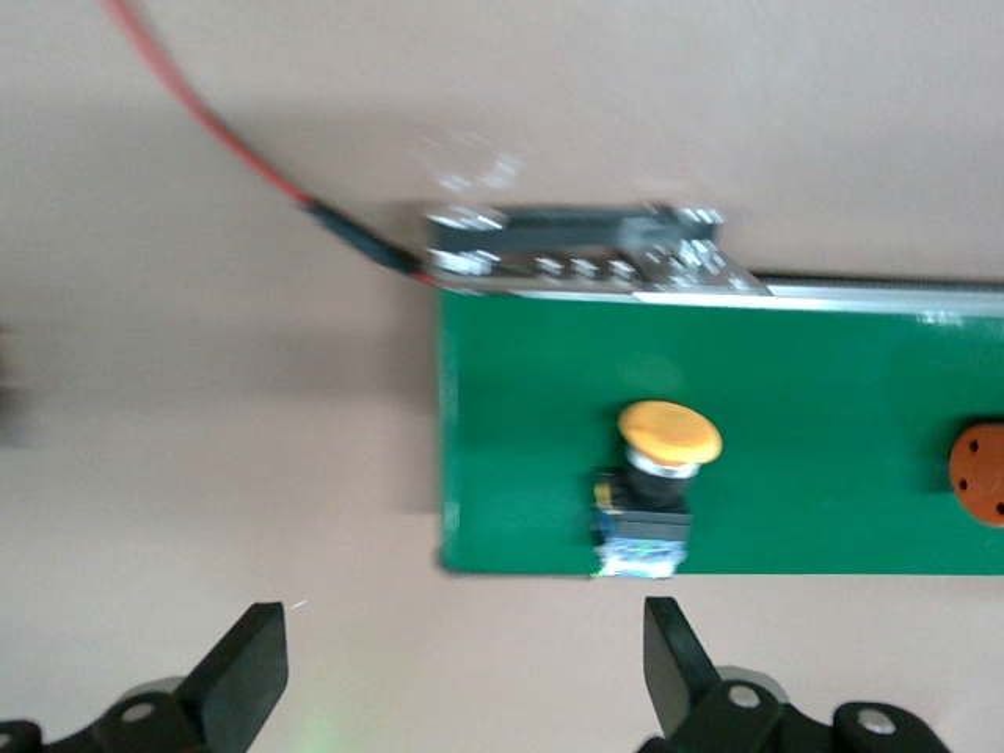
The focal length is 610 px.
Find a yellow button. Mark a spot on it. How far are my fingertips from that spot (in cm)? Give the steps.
Where the fingertips would meet: pixel (468, 613), depth ≈ 16.4 cm
Yellow button: pixel (667, 432), depth ≈ 25.6 cm
Ahead = object depth - fingertip depth = 25.6 - 16.4 = 9.2 cm
Right of the fingertips ≈ 7.8 cm
Down from the fingertips ≈ -4.2 cm
Total distance = sqrt(ahead^2 + right^2 + down^2) = sqrt(9.2^2 + 7.8^2 + (-4.2)^2) = 12.8 cm
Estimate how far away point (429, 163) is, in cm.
27.9
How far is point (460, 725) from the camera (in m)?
0.484
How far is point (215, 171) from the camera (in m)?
0.277
